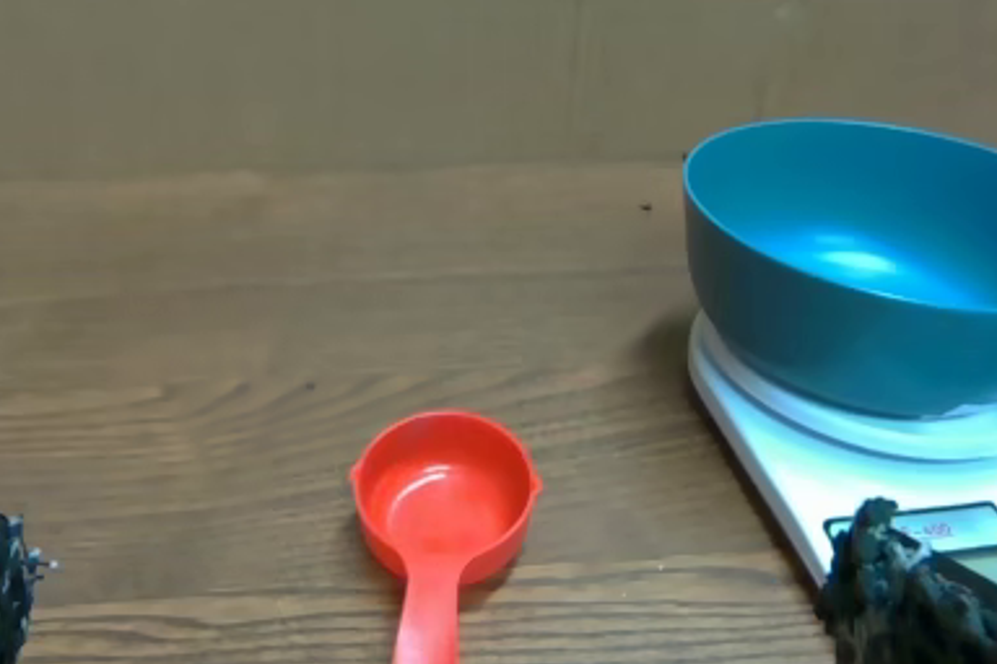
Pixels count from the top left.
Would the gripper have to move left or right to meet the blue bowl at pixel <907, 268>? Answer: Right
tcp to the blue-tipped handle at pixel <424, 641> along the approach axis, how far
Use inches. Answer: Approximately 4.2 inches
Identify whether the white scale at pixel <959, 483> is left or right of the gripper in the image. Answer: Right
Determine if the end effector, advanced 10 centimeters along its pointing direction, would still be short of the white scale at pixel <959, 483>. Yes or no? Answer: Yes
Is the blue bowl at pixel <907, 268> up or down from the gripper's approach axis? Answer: Down
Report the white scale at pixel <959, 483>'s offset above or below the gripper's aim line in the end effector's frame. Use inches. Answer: 5.4 inches down
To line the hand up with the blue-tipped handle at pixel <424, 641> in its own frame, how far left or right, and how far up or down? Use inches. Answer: 0.2 inches left, then 5.6 inches down
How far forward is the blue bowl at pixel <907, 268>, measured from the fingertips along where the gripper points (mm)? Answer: Approximately 287 millimeters
